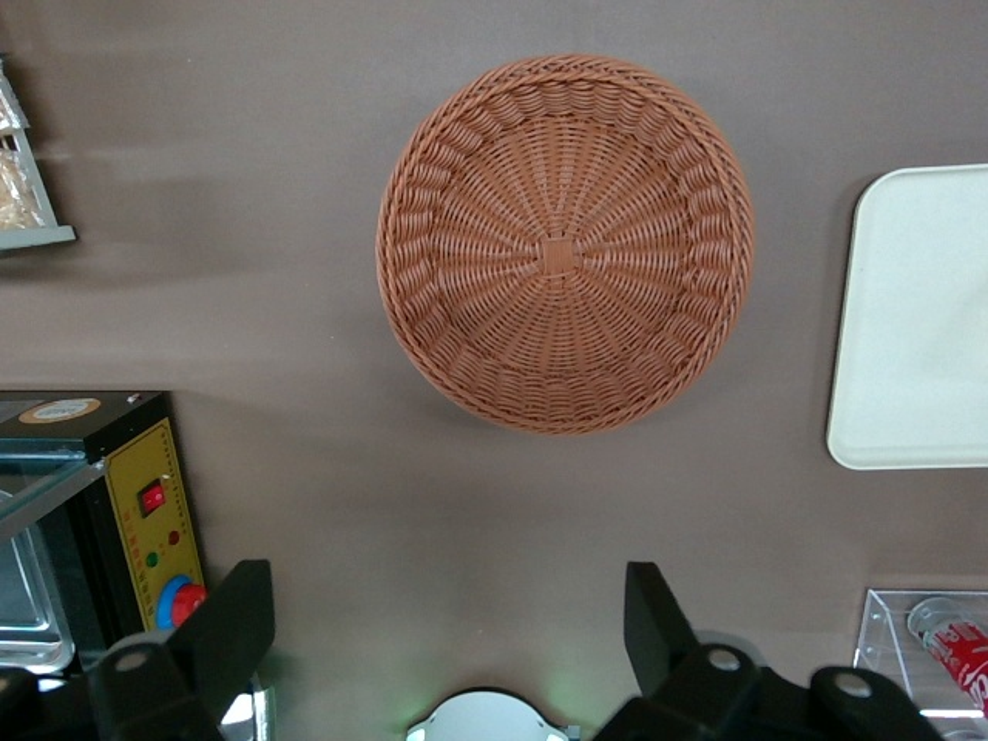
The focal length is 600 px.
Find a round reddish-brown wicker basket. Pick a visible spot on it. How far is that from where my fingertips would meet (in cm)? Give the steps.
Where the fingertips would meet: at (453, 570), depth ~ 16.3 cm
Round reddish-brown wicker basket: at (564, 232), depth ~ 50.4 cm
Forward = object depth - fingertip depth = 50.4 - 16.3 = 34.1 cm
Right of the fingertips ~ 6.8 cm
Down from the fingertips ~ -17.6 cm
Total distance = sqrt(forward**2 + right**2 + down**2) = sqrt(34.1**2 + 6.8**2 + (-17.6)**2) = 39.0 cm
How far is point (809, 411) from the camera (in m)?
0.550
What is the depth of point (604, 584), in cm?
62.5
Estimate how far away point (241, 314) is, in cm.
55.8
